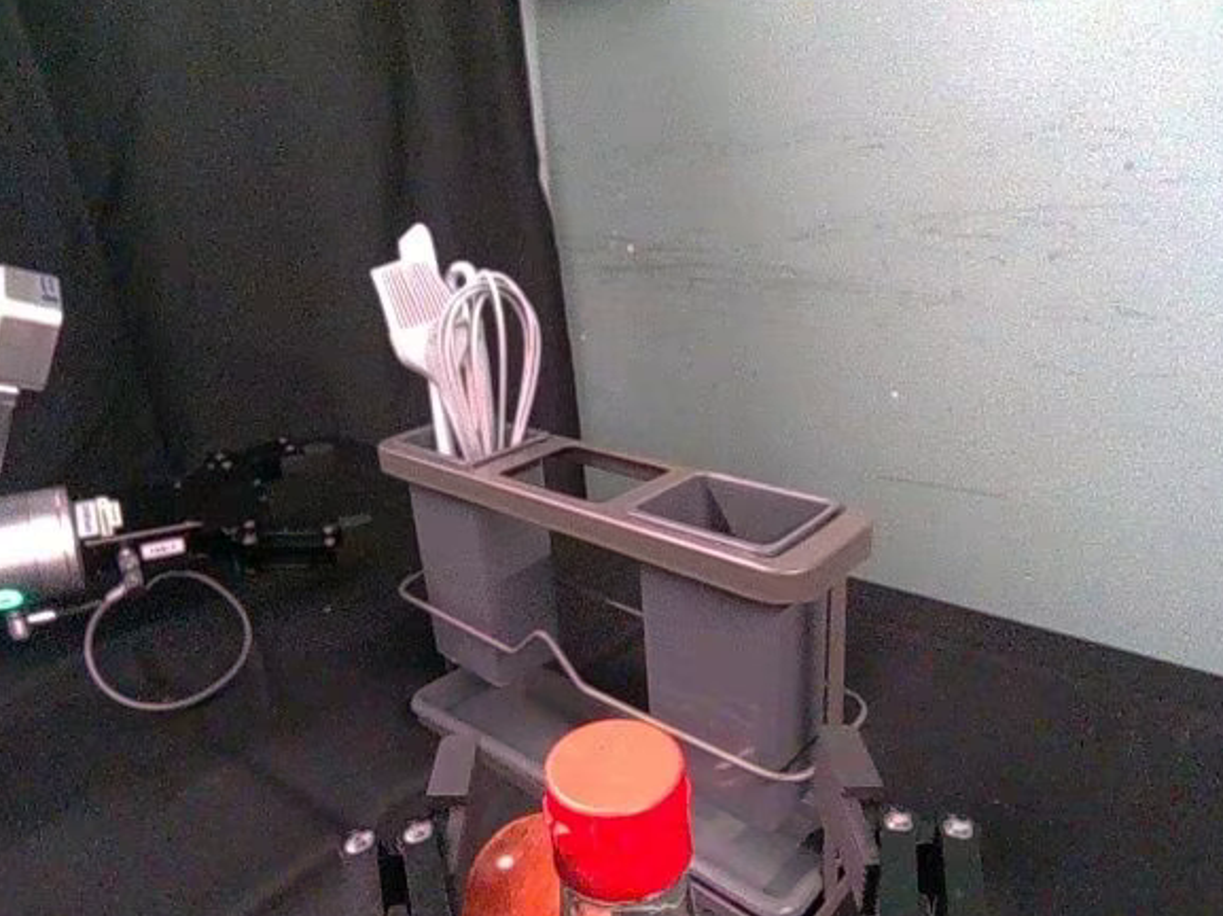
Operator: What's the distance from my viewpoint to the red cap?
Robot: 0.154 m
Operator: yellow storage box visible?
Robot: nope
